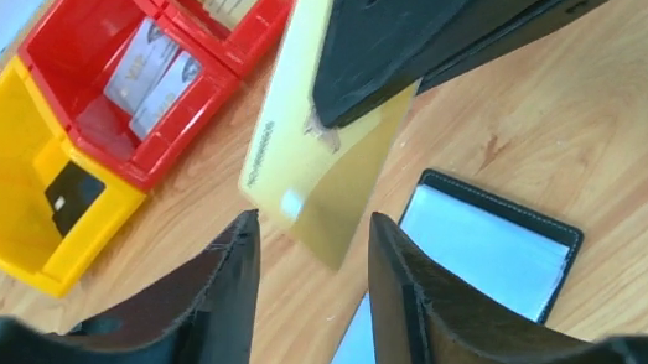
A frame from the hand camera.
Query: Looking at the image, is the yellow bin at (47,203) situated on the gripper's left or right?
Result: left
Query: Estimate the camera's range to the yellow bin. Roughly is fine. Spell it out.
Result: five hundred fourteen millimetres
